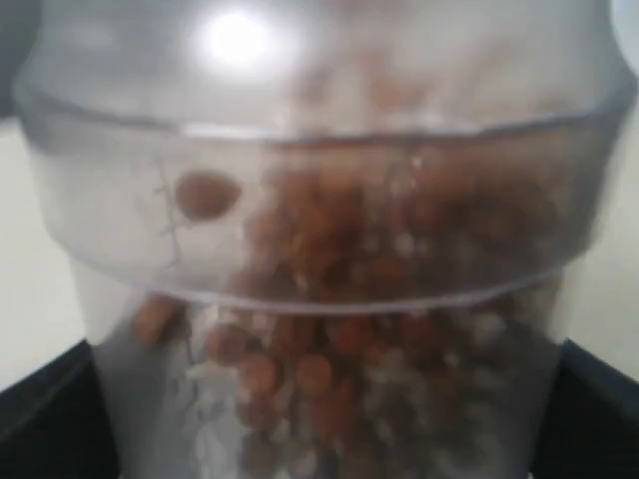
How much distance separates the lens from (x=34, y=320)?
30.6 centimetres

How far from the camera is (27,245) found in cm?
34.7

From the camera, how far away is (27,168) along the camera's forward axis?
0.401 metres

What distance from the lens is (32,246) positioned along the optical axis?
347 mm

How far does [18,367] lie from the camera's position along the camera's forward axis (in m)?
0.283

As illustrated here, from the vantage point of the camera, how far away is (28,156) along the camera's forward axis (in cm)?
41.0
